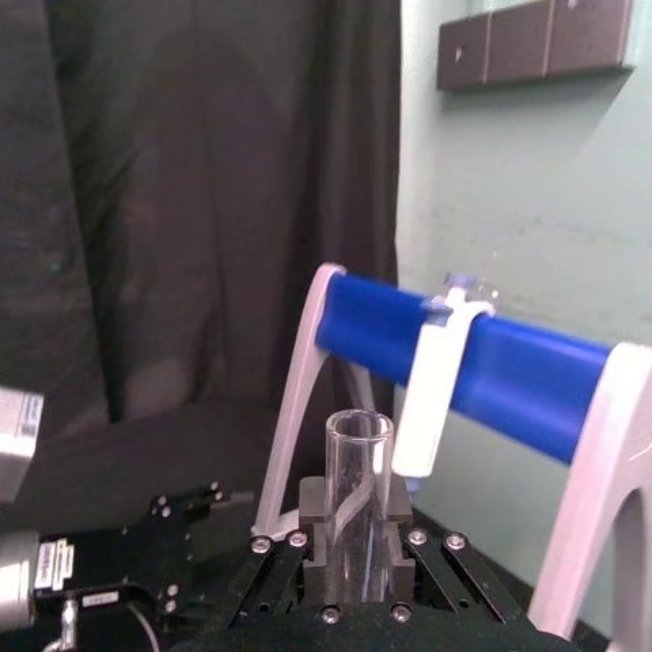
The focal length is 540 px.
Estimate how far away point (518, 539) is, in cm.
85.9
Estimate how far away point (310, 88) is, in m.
0.788
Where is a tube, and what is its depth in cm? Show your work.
Location: (364, 458)
Edge pixels: (327, 506), (387, 506)
Size in pixels = 387 - 327 = 60 px
True size: about 1.6 cm
Depth = focal length * true size / size in pixels = 540 * 1.6 / 60 = 14.4 cm
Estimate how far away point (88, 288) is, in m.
0.708
